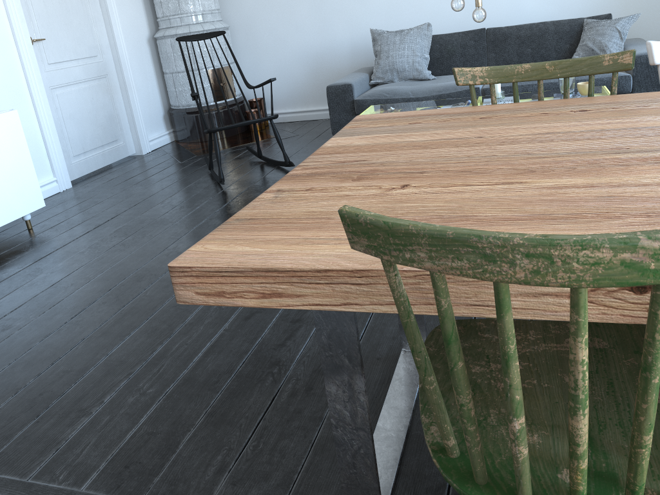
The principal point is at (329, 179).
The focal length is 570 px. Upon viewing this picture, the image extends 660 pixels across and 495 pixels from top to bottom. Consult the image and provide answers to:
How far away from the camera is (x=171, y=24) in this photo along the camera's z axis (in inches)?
207

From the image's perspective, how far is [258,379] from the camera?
171 centimetres

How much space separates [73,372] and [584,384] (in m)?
1.79

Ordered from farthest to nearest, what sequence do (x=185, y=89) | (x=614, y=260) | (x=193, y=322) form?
1. (x=185, y=89)
2. (x=193, y=322)
3. (x=614, y=260)

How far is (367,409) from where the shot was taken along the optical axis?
43.2 inches

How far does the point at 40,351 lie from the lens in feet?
6.75

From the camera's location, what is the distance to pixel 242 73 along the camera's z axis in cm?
429

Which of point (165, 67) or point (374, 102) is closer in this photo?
point (374, 102)

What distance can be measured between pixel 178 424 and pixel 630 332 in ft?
3.89

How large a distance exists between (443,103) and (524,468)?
34.8 ft

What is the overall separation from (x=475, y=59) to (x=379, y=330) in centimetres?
337

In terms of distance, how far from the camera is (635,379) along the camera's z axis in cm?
85

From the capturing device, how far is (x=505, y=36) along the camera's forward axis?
462cm

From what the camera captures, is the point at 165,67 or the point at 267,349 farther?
the point at 165,67

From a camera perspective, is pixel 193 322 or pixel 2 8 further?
pixel 2 8

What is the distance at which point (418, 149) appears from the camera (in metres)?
1.24

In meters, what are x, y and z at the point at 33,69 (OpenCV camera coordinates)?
(-2.16, -0.80, 4.14)

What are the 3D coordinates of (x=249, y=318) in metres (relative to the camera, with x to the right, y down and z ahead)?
(-0.30, 0.51, 2.07)

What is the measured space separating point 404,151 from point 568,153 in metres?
0.34

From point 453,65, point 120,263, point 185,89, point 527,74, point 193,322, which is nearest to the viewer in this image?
point 527,74

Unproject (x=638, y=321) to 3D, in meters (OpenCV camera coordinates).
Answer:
(0.33, 0.15, 0.62)

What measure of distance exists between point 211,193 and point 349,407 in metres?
2.78

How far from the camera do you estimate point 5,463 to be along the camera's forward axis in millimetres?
1512
